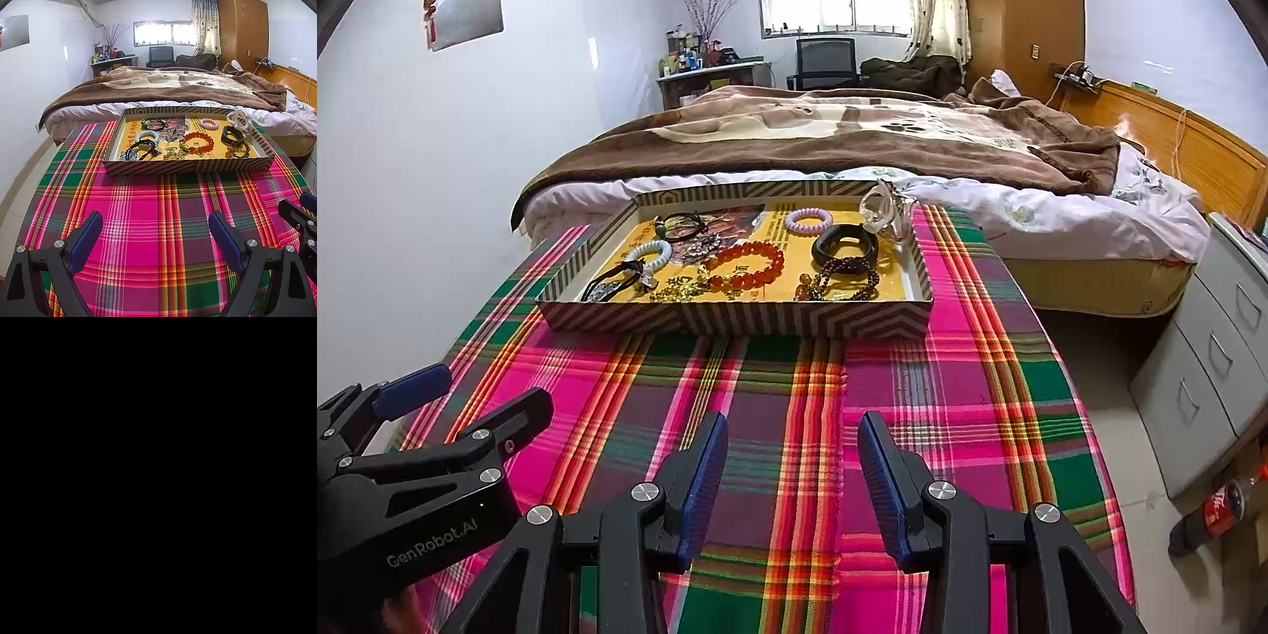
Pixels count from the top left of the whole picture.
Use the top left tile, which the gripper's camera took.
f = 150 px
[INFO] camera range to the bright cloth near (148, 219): 19 centimetres.
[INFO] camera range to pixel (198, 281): 12 centimetres.
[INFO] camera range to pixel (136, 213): 20 centimetres.
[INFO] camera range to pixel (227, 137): 31 centimetres.
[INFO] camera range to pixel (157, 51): 219 centimetres.
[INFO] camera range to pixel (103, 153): 31 centimetres.
